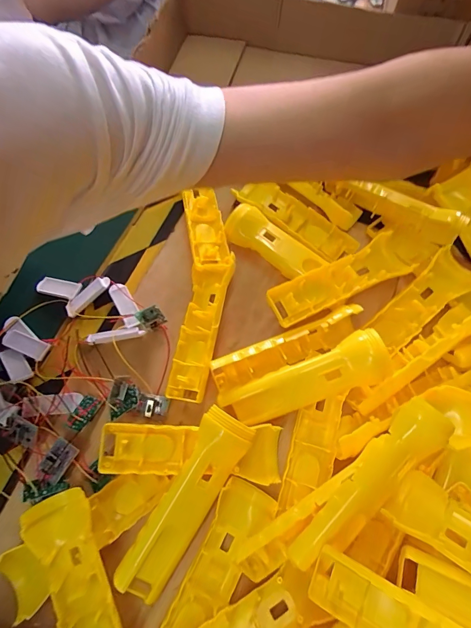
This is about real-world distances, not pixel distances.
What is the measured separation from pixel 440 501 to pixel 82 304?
0.387 m

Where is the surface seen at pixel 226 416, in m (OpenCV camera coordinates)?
(-0.008, 0.089, 0.300)

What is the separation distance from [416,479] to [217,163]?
0.295m

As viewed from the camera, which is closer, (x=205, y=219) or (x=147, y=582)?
(x=147, y=582)

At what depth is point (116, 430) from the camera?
0.312 m

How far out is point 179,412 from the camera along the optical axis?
34.8 centimetres

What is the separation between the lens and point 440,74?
21.6cm

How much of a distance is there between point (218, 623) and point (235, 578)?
3.0 centimetres

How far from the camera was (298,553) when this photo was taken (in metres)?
0.267

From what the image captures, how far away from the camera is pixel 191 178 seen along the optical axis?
234mm

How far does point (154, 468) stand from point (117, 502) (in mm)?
51

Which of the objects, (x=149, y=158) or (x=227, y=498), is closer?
(x=149, y=158)

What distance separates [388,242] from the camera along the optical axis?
0.388 m

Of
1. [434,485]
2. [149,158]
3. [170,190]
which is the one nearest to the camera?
[149,158]

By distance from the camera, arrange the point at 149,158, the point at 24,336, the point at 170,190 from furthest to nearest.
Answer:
the point at 24,336 → the point at 170,190 → the point at 149,158

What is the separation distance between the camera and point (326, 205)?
410 millimetres

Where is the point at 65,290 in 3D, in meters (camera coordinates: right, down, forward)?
(-0.199, -0.027, 0.401)

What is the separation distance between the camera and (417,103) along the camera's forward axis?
220 mm

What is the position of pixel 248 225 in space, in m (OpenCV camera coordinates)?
(0.016, -0.102, 0.396)

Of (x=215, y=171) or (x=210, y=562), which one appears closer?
(x=215, y=171)

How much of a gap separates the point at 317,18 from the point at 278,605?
70.8 centimetres

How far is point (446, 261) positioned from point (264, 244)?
0.197m

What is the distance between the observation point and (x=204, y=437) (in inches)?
11.78
